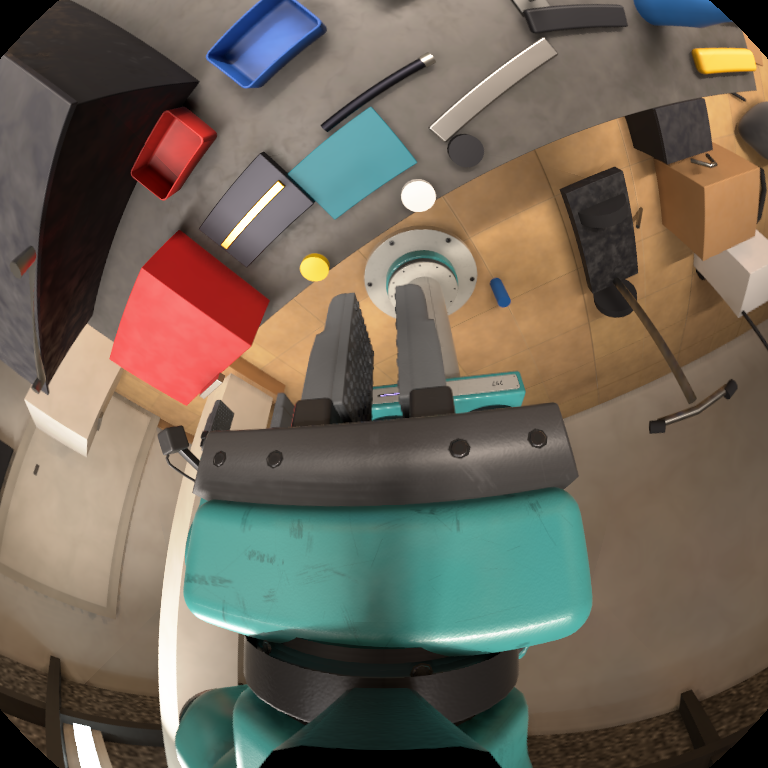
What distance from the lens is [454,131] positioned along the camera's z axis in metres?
0.311

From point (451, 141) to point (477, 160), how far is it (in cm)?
4.8

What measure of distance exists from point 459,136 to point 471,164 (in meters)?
0.047

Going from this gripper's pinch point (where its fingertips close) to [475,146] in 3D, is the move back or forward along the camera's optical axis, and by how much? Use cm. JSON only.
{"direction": "forward", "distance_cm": 19.3}

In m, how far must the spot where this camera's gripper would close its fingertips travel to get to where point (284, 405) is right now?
0.264

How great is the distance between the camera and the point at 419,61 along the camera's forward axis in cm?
22.3

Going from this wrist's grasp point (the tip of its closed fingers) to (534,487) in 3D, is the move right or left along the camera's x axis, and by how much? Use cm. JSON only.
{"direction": "right", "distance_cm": 3.1}

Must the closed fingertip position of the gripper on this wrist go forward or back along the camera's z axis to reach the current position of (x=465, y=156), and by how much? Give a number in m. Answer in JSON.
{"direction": "forward", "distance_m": 0.208}

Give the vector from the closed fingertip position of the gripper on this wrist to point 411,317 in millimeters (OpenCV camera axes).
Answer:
(9, 4, -30)

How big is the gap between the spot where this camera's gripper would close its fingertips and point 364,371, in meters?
0.026

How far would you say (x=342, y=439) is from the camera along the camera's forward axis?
6.9 centimetres

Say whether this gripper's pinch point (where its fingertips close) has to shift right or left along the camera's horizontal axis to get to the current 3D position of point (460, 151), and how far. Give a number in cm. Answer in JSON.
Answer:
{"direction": "right", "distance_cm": 10.8}

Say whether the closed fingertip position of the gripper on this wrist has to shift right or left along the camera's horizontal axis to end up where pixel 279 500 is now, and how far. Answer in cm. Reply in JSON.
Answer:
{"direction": "left", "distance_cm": 2.3}

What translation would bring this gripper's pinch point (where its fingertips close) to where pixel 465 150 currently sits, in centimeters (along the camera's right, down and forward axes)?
(11.5, -30.4, 20.0)

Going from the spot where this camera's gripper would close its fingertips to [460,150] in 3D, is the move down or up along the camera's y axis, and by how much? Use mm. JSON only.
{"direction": "up", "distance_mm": 303}

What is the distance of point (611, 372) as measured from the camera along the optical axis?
1.971 metres

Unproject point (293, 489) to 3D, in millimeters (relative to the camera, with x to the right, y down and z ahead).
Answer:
(-20, 24, 63)

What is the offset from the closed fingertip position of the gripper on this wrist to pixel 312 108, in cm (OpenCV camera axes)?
(-9.8, -35.3, 15.8)

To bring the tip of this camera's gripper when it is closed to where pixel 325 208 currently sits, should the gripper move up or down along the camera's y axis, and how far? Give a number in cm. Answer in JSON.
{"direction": "up", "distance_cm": 24.8}

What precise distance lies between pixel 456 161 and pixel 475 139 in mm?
45
